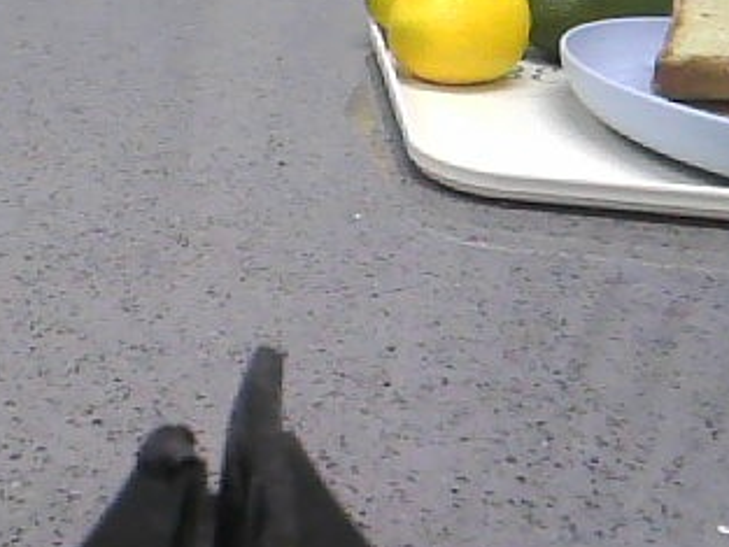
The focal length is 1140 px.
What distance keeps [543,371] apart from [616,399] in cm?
2.0

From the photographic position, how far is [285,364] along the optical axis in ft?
1.012

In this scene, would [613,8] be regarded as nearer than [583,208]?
No

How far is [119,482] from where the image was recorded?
25.1 centimetres

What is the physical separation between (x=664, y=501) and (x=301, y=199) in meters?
0.186

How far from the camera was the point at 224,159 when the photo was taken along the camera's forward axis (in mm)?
445

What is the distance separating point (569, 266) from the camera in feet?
1.296

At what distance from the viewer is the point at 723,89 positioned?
48.7cm

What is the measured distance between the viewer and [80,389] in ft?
0.925

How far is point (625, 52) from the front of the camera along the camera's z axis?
0.597 meters

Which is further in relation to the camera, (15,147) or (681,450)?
(15,147)

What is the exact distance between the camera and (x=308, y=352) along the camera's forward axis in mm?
315

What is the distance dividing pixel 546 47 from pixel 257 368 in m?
0.519

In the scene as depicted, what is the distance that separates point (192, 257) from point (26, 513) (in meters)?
0.137

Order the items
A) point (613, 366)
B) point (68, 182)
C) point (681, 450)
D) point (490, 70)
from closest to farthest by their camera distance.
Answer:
point (681, 450) → point (613, 366) → point (68, 182) → point (490, 70)

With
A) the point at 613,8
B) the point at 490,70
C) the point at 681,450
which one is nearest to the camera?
the point at 681,450

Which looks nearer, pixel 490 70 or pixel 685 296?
pixel 685 296

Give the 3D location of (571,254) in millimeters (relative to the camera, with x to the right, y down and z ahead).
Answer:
(70, -7, 404)

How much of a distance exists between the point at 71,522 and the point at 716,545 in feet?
0.464

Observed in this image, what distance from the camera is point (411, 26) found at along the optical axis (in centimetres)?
55.7

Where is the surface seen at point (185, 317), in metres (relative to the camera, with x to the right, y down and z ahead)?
(-0.051, 0.013, 0.323)

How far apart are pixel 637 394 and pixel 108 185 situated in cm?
19.8

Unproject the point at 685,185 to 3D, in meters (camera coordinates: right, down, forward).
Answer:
(0.118, -0.033, 0.440)
